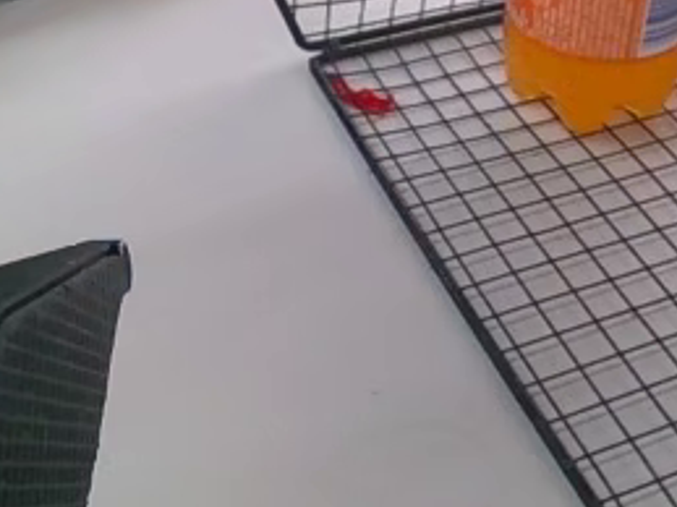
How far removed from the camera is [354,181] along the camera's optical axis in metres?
0.335

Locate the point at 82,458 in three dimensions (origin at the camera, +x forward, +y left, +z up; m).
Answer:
(0.091, 0.022, -0.018)

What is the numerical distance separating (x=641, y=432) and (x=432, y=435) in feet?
0.176

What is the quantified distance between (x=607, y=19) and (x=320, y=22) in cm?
13.0

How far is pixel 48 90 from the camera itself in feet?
1.241

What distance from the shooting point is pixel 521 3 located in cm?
33.0

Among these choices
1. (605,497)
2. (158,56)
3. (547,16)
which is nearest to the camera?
(605,497)

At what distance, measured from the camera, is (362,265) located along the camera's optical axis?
1.010ft

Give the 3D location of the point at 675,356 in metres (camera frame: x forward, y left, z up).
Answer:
(0.279, -0.092, -0.028)

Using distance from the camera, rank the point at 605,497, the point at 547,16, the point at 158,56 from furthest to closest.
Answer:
the point at 158,56, the point at 547,16, the point at 605,497

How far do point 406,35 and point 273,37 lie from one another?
52mm

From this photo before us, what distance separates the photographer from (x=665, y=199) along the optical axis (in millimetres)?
324

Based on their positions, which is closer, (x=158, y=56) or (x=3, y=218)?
(x=3, y=218)

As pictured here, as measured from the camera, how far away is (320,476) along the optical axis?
257mm

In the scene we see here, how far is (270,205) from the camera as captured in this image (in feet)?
1.077

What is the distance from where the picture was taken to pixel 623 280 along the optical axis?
0.985 ft

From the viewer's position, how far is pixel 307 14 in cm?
41.0

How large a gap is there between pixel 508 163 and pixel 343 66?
0.080 metres

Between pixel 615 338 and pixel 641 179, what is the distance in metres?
0.071

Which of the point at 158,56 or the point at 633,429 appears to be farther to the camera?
the point at 158,56

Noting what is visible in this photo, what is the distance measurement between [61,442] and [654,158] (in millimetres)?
290

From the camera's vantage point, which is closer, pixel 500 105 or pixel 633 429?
pixel 633 429

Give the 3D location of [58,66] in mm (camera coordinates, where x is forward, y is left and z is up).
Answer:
(390, 104, 70)
